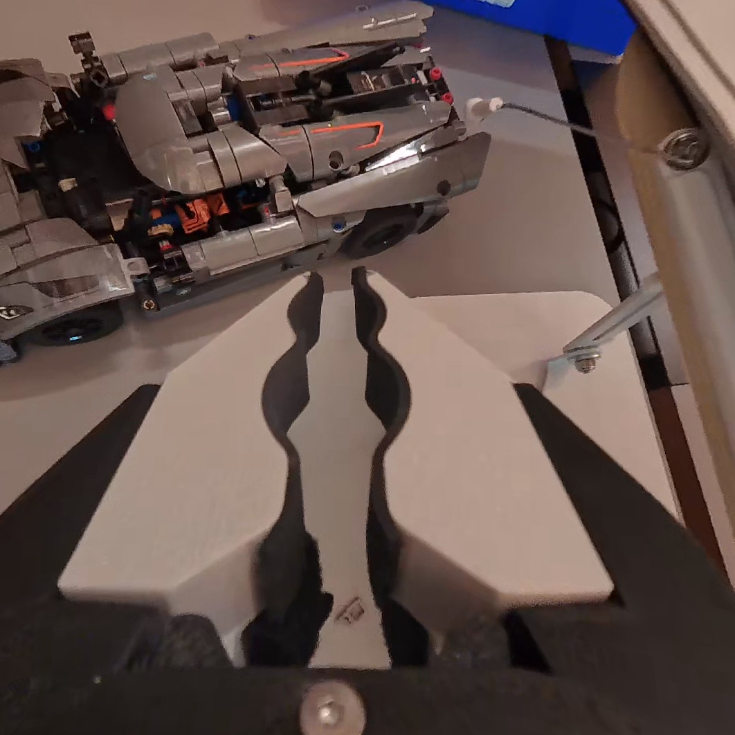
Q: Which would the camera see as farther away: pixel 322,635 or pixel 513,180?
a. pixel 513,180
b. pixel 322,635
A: a.
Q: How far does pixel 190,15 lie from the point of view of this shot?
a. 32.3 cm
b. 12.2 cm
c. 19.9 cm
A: a.
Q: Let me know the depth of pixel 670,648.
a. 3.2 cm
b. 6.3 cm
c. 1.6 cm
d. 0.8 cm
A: b.
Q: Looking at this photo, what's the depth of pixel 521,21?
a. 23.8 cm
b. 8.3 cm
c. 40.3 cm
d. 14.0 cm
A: c.
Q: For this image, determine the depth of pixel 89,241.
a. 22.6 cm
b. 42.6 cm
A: a.
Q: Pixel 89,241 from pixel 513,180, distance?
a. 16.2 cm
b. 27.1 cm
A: b.
